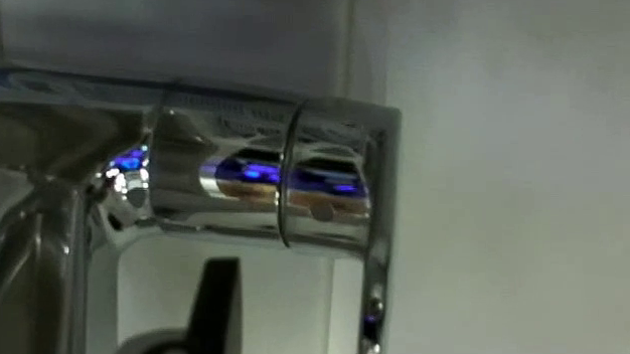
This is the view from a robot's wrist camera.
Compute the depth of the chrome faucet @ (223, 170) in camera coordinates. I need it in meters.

Maybe 0.240 meters.

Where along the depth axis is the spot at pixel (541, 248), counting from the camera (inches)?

12.7 inches or so.

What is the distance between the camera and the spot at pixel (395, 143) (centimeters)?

23.0 centimeters from the camera.

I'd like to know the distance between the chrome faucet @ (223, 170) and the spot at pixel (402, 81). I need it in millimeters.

About 102 millimeters apart.

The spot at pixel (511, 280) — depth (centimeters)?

32.9 centimeters from the camera.

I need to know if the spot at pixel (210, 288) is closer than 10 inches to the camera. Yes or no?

yes

